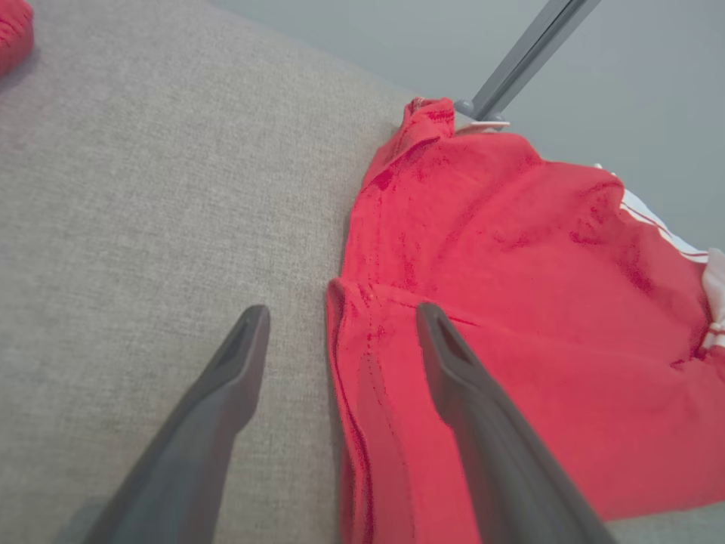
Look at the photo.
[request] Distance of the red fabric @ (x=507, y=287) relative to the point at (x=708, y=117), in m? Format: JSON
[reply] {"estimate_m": 0.804}
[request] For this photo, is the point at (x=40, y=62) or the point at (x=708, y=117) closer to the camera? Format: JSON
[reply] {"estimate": "point at (x=40, y=62)"}
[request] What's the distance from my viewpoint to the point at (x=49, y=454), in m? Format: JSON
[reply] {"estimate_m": 0.084}
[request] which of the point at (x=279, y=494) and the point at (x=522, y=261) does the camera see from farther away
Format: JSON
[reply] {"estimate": "point at (x=522, y=261)"}
